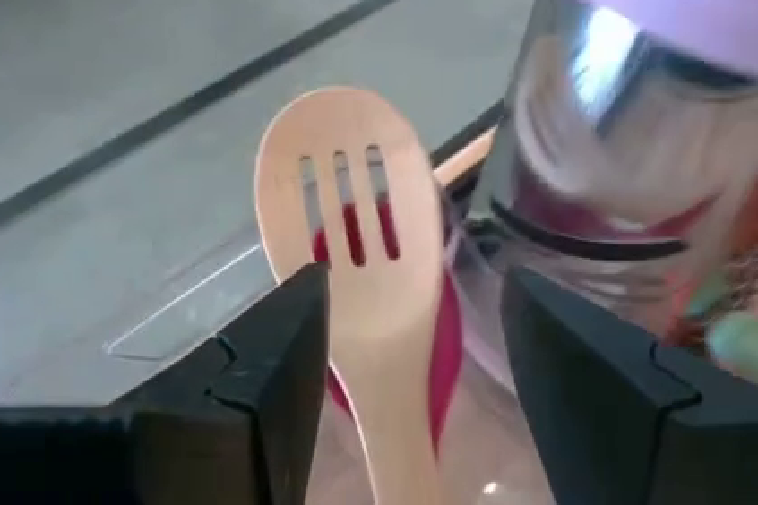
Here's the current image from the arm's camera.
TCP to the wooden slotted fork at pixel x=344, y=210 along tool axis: 8.6 centimeters
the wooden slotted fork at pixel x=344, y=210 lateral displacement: left 1.7 centimeters
